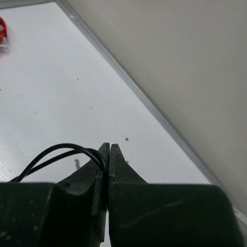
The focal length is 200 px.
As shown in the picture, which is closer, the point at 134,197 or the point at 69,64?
the point at 134,197

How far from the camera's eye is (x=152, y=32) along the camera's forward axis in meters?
0.60

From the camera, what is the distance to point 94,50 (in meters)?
0.71

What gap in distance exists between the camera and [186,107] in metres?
0.65

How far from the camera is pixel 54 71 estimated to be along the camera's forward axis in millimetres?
604

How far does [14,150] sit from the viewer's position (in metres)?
0.46

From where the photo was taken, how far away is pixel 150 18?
0.58 metres

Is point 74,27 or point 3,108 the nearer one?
point 3,108

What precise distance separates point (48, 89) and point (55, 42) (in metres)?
0.19

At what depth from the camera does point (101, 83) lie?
66.0 centimetres

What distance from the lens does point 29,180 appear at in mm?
448

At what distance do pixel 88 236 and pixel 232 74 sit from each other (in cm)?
54.8

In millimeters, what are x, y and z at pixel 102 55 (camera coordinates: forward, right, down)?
(724, -75, -246)

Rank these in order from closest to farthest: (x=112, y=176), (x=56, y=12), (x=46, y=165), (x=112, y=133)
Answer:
(x=112, y=176)
(x=46, y=165)
(x=112, y=133)
(x=56, y=12)

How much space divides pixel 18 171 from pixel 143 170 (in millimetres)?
324

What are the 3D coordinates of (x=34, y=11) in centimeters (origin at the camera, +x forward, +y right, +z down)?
(68.0, -30.7, -38.7)

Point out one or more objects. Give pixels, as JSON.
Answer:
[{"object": "cable", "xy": [63, 145]}]

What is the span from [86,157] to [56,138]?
9.1cm
